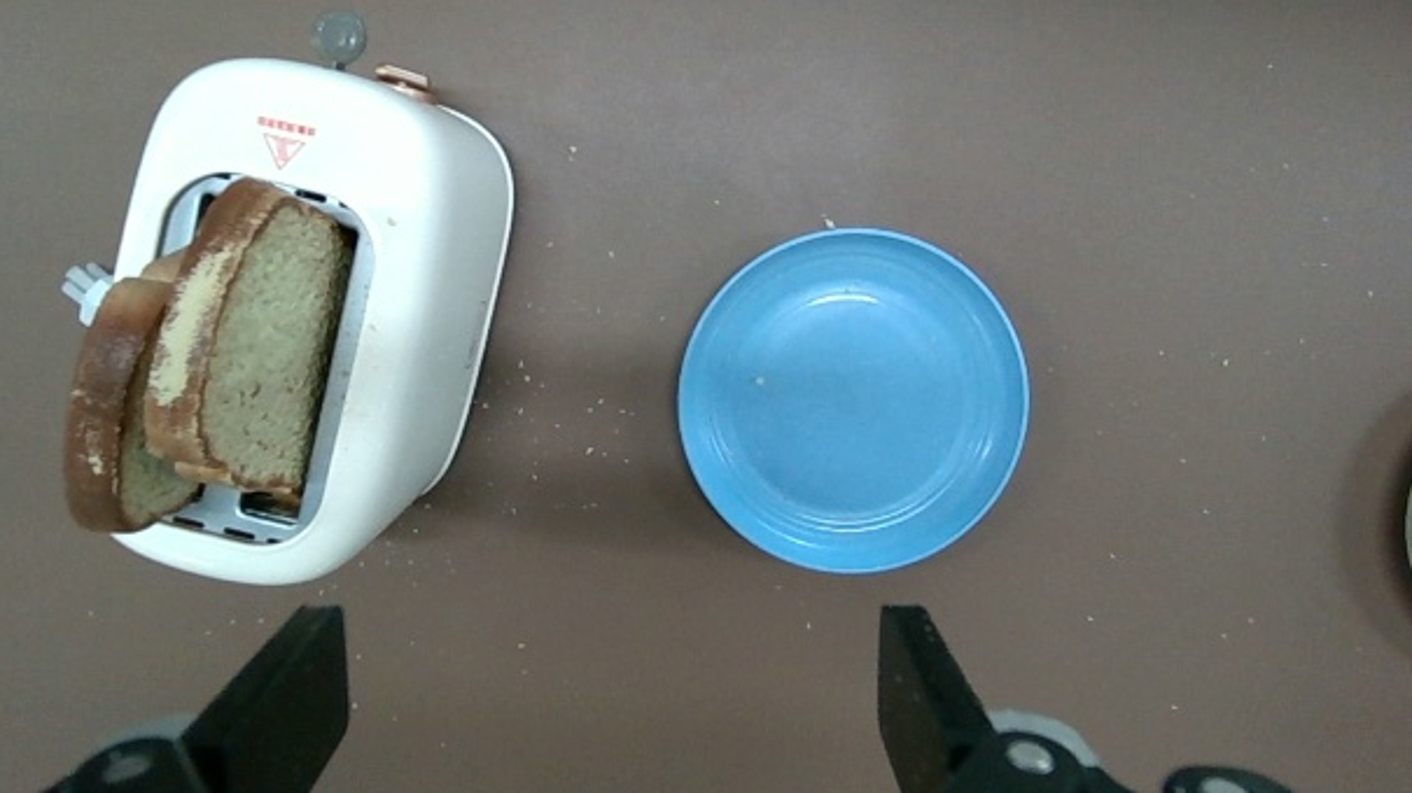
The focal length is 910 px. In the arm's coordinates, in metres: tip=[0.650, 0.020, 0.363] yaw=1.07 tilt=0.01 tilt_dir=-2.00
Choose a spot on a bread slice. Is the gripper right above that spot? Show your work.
Bread slice: at (236, 376)
Spot straight below the gripper: (665, 332)
Error right in the picture ≈ -0.142 m
Error up in the picture ≈ 0.020 m, ignoring height (the point only appears below the landing spot because of the viewpoint)
Picture right, in the arm's axes = (cos(yaw), sin(yaw)) = (cos(1.07), sin(1.07)) = (0.480, 0.877)
Picture up, in the arm's axes = (-sin(yaw), cos(yaw)) = (-0.877, 0.480)
Move = error right × picture right + error up × picture up = -0.142 × (0.480, 0.877) + 0.020 × (-0.877, 0.480) = (-0.086, -0.115) m
Goal = tip + move = (0.650, 0.020) + (-0.086, -0.115) = (0.564, -0.095) m
Length of the move = √((-0.086)² + (-0.115)²) = 0.144 m
Lined up (within 0.02 m)? 0.144 ≥ 0.02, so no
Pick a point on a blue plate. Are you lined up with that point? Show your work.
Blue plate: at (855, 376)
Spot straight below the gripper: (665, 332)
Error right in the picture ≈ 0.110 m
Error up in the picture ≈ -0.028 m
Picture right, in the arm's axes = (cos(yaw), sin(yaw)) = (cos(1.07), sin(1.07)) = (0.480, 0.877)
Picture up, in the arm's axes = (-sin(yaw), cos(yaw)) = (-0.877, 0.480)
Move = error right × picture right + error up × picture up = 0.110 × (0.480, 0.877) + (-0.028) × (-0.877, 0.480) = (0.077, 0.083) m
Goal = tip + move = (0.650, 0.020) + (0.077, 0.083) = (0.727, 0.103) m
Length of the move = √(0.077² + 0.083²) = 0.113 m
Lined up (within 0.02 m)? 0.113 ≥ 0.02, so no
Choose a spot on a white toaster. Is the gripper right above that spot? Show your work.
White toaster: at (381, 157)
Spot straight below the gripper: (665, 332)
Error right in the picture ≈ -0.109 m
Error up in the picture ≈ 0.098 m
Picture right, in the arm's axes = (cos(yaw), sin(yaw)) = (cos(1.07), sin(1.07)) = (0.480, 0.877)
Picture up, in the arm's axes = (-sin(yaw), cos(yaw)) = (-0.877, 0.480)
Move = error right × picture right + error up × picture up = -0.109 × (0.480, 0.877) + 0.098 × (-0.877, 0.480) = (-0.138, -0.049) m
Goal = tip + move = (0.650, 0.020) + (-0.138, -0.049) = (0.512, -0.029) m
Length of the move = √((-0.138)² + (-0.049)²) = 0.146 m
Lined up (within 0.02 m)? 0.146 ≥ 0.02, so no
